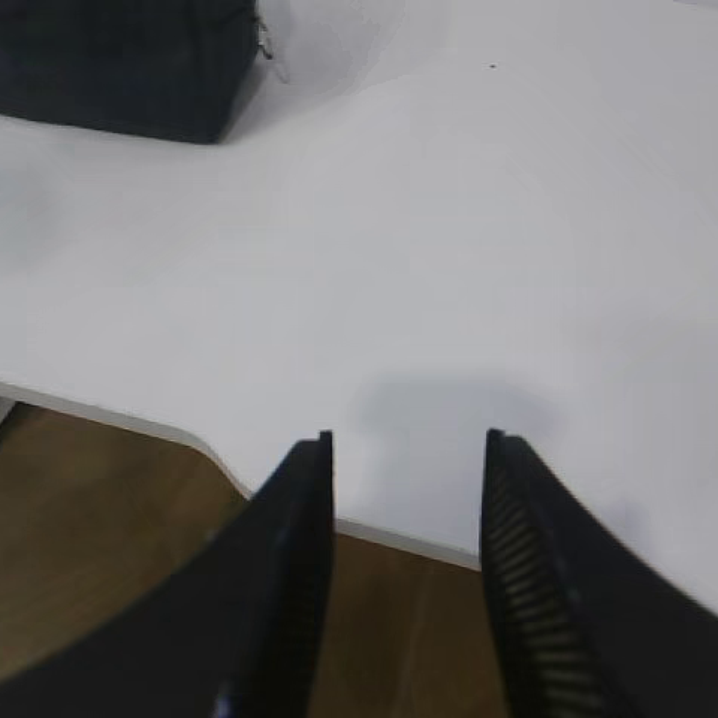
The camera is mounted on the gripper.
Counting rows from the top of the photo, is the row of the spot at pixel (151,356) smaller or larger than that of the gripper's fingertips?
smaller
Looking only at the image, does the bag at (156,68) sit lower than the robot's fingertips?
no
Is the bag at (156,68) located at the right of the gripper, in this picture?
no
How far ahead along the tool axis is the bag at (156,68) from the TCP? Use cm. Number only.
42.0
